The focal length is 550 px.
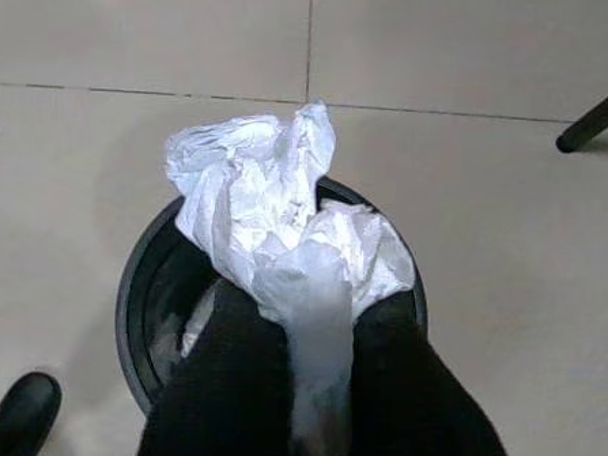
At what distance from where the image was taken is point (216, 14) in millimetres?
771

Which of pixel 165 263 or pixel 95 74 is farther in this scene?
pixel 95 74

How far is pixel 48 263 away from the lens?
0.663 metres

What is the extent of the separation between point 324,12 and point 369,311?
0.779 meters

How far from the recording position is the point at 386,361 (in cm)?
6.3

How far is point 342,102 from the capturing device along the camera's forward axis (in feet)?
2.462

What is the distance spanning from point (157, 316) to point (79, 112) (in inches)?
14.29

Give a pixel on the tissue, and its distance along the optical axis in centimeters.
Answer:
[265, 213], 8.2 centimeters

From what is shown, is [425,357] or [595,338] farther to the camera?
[595,338]

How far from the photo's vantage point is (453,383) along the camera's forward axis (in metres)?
0.064

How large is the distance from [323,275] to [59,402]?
0.654 meters

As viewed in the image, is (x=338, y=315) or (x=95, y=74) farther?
(x=95, y=74)

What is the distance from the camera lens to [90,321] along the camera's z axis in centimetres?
65.0

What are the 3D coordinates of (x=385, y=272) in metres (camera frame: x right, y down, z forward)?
(0.011, 0.006, 0.075)

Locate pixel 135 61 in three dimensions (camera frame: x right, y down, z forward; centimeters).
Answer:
(-23.0, -22.6, 74.2)

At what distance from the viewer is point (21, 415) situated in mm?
584

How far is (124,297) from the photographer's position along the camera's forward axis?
430 mm

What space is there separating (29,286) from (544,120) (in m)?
0.704
